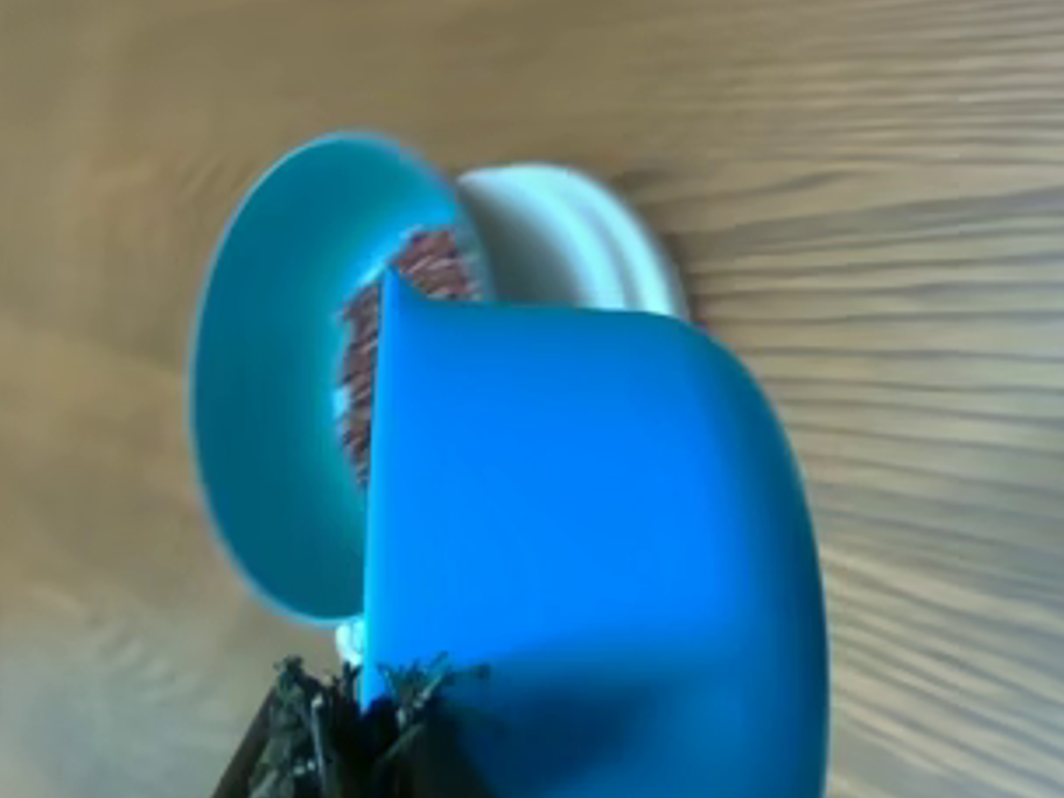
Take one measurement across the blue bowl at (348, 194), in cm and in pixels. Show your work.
Actual size: about 16.3 cm
Edge pixels: (237, 562), (401, 149)
Size in the image = sqrt((401 - 237)^2 + (562 - 149)^2) = 444 px
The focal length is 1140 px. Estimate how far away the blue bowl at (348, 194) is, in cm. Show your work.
Depth = focal length * actual size / size in the image = 1140 * 16.3 / 444 = 41.9 cm
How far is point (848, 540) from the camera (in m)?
0.350
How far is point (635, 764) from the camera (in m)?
0.104
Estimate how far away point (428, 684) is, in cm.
9.0
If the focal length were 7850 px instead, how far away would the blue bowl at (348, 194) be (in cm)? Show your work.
Depth = focal length * actual size / size in the image = 7850 * 16.3 / 444 = 288.2 cm
